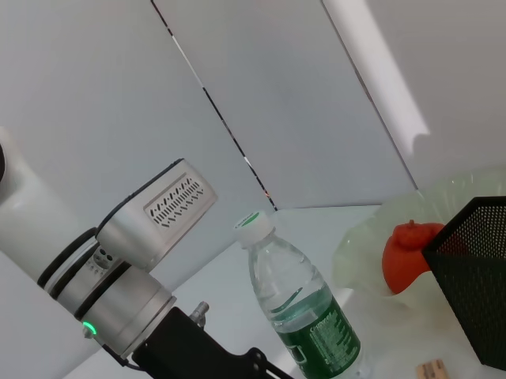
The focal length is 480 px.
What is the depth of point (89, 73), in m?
0.871
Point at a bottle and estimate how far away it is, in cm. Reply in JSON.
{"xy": [304, 315], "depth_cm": 39.4}
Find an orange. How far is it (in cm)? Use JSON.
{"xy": [410, 253], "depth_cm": 47.4}
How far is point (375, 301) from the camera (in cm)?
52.4
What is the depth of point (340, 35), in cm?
62.6
